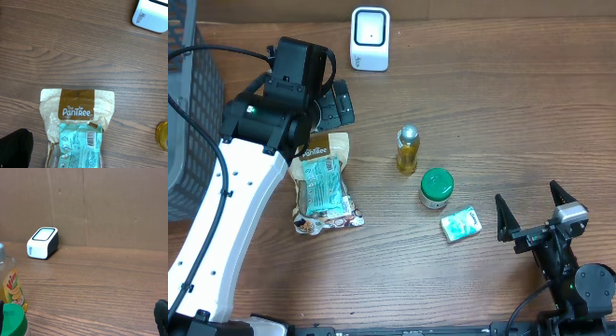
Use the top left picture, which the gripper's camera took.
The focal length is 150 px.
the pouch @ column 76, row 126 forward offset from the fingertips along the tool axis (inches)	5.8
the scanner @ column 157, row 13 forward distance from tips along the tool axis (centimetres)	28.6
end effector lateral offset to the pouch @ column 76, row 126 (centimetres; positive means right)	-5.0
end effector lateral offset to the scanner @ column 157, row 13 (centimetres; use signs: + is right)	11.5
